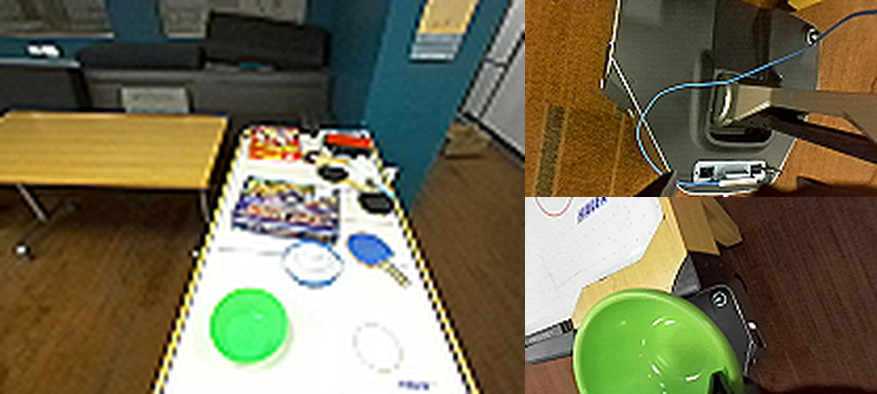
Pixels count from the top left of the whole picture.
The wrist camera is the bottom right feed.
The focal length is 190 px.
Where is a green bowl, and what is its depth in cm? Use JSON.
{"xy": [651, 346], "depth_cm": 16.7}
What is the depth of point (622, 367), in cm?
15.9
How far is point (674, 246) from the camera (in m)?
0.244
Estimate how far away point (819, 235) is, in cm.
83.3
